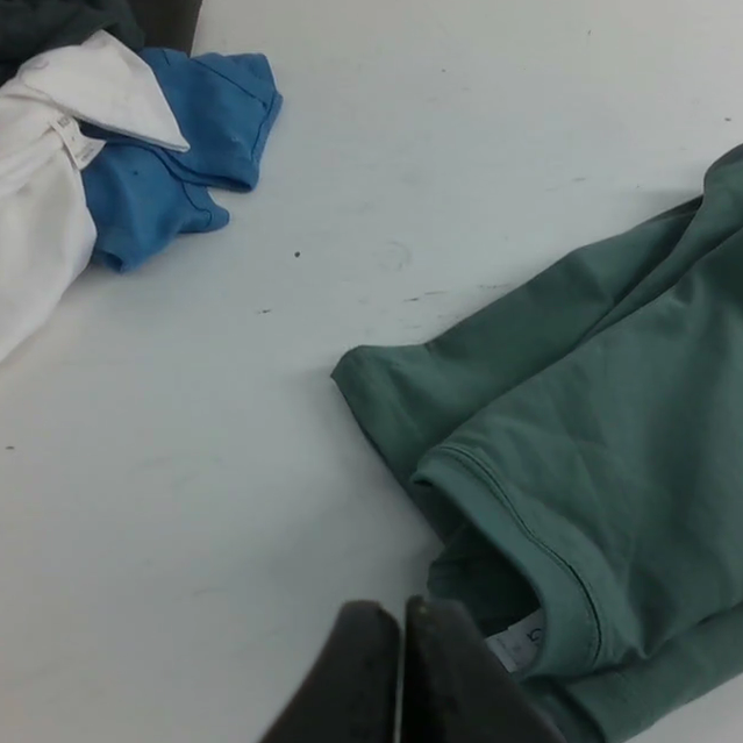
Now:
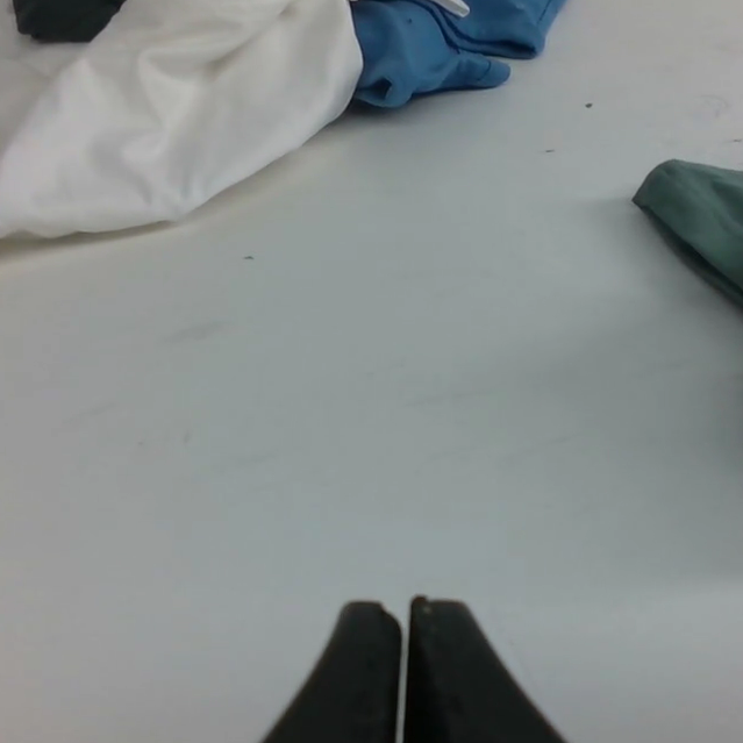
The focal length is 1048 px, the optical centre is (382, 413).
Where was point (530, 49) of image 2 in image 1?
[247, 185]
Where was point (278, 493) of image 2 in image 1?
[56, 707]
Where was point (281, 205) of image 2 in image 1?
[34, 382]
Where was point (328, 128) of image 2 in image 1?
[73, 286]
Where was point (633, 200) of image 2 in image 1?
[331, 375]
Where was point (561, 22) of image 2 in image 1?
[273, 144]
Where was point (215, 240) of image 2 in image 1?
out of view
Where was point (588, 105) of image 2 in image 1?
[297, 252]
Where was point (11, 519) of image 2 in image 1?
out of view
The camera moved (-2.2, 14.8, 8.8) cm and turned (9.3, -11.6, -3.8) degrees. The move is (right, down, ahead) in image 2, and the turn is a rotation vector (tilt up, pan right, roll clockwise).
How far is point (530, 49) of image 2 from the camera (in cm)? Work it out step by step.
Match in image 1: (247, 185)
Lens distortion: small
Corrected for the turn = (247, 185) rotated by (-9.3, 11.6, 3.8) degrees = (470, 358)
Parallax in y = 358 − 49 = 309 px
Pixels from centre = 358 − 413 = -55 px
Depth = (focal length × move down − pixels from centre × move ahead) / parallax = (1048 × 14.8 − (-55) × 8.8) / 309 = (15510.4 − (-484)) / 309 = 15994.4 / 309 = 51.8 cm
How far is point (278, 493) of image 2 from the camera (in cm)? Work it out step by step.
Match in image 1: (56, 707)
Lens distortion: small
Corrected for the turn = (56, 707) rotated by (-9.3, 11.6, 3.8) degrees = (242, 867)
Parallax in y = 867 − 493 = 374 px
Pixels from centre = 867 − 413 = 454 px
Depth = (focal length × move down − pixels from centre × move ahead) / parallax = (1048 × 14.8 − 454 × 8.8) / 374 = (15510.4 − 3995.2) / 374 = 11515.2 / 374 = 30.8 cm
